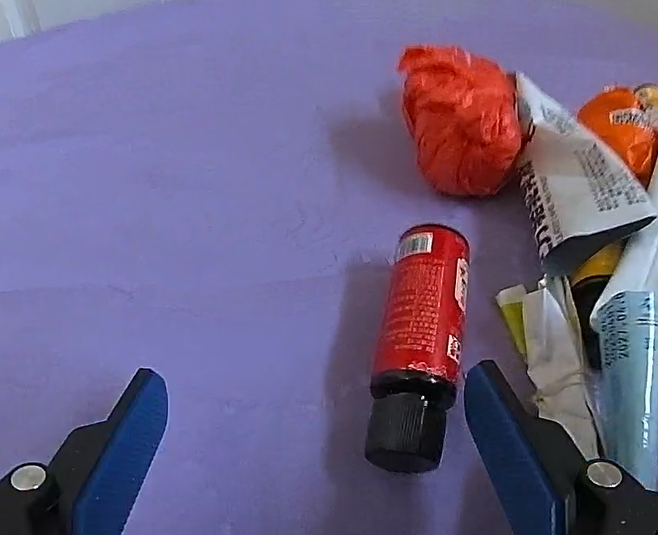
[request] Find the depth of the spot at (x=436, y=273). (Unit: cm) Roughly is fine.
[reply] About 14 centimeters from the camera.
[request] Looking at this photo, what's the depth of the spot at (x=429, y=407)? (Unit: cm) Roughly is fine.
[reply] Close to 12 centimeters.
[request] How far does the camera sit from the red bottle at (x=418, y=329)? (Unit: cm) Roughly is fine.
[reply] 13 centimeters from the camera.
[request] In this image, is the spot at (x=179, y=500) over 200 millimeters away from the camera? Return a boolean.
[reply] false
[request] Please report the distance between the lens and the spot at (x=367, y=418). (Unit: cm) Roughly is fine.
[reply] 13 centimeters.
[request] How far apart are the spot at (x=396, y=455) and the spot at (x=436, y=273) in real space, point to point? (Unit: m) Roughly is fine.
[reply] It comes to 0.05 meters.
